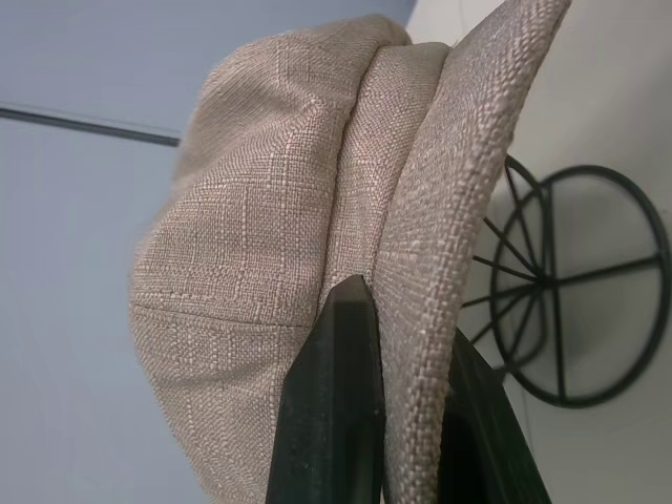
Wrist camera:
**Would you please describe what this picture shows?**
A piece of woven beige-pink fabric is held at the dark jaws of a gripper, with a black wire frame with round hoops on a pale surface behind it.

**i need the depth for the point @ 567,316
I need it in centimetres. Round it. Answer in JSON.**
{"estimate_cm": 24}

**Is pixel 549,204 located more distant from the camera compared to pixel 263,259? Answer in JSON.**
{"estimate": true}

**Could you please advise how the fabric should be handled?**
Grip a fold of the fabric gently and lift it slowly so it doesn't snag on anything nearby.

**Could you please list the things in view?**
Beige-pink fabric, black wire frame, dark gripper jaws, pale surface

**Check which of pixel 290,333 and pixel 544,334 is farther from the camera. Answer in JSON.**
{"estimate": "pixel 544,334"}

